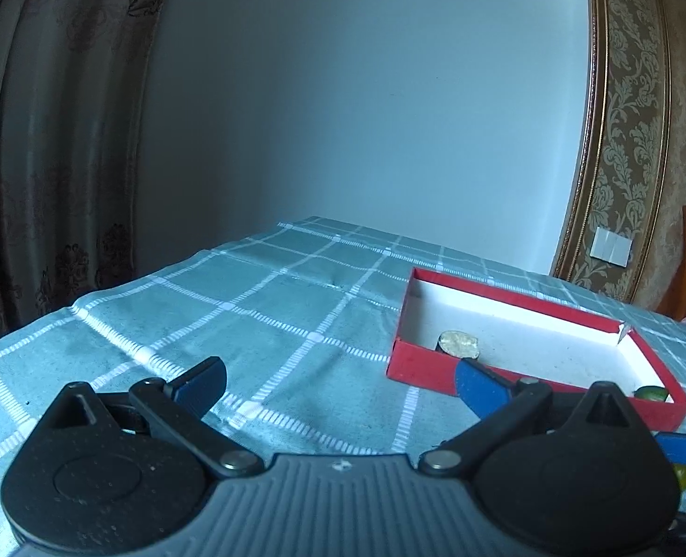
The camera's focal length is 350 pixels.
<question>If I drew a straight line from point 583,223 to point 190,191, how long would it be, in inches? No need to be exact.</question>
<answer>44 in</answer>
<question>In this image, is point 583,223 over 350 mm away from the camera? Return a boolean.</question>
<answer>true</answer>
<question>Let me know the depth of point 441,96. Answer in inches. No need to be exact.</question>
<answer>31 in</answer>
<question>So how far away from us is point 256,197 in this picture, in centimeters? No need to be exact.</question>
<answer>90 cm</answer>
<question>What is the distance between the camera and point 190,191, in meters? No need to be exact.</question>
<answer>0.89 m</answer>
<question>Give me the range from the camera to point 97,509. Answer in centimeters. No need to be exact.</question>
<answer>4 cm</answer>
